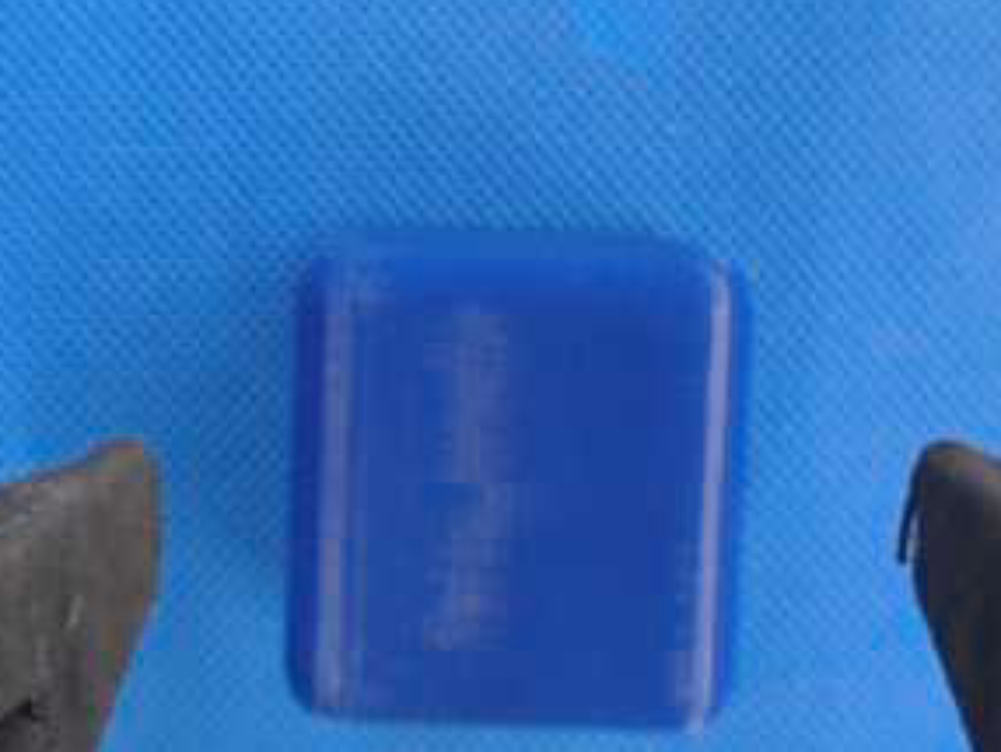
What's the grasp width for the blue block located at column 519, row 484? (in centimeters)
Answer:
3.5
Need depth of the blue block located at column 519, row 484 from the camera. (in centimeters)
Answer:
17.7
